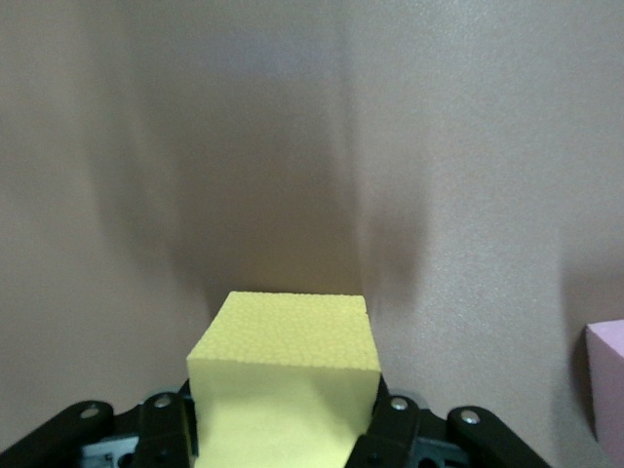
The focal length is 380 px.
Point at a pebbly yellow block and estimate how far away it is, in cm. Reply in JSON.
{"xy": [285, 365], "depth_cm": 11.2}
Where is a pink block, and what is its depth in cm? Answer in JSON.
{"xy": [605, 336], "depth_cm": 14.4}
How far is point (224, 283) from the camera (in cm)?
17.4
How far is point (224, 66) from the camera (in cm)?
15.1
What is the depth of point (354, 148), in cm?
15.2
